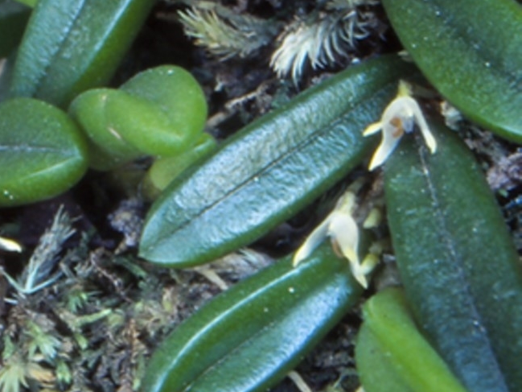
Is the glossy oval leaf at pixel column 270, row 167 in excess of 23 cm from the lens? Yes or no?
no

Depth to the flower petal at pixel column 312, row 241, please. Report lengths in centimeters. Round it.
11

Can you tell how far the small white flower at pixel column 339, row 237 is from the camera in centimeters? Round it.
11

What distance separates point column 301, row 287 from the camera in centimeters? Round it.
11

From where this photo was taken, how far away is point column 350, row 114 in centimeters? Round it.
11

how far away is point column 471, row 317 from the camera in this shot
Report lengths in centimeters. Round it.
10

